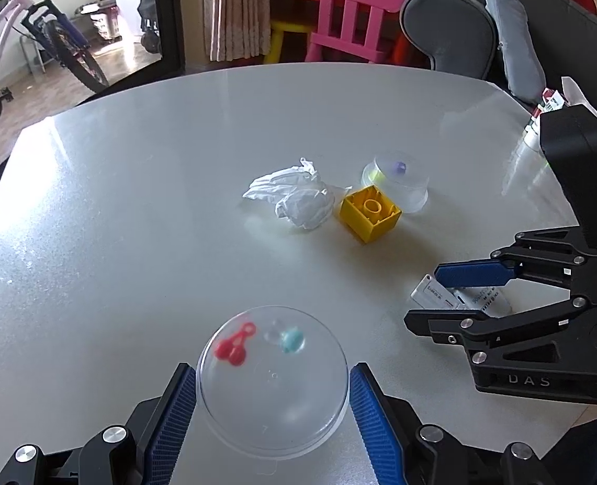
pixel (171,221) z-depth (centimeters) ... 22.9
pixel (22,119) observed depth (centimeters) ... 111.4
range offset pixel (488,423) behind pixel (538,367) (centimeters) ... 6.5
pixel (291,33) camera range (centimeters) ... 123.7
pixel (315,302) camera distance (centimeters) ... 20.1
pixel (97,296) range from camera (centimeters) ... 18.5
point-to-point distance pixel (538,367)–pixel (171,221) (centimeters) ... 24.3
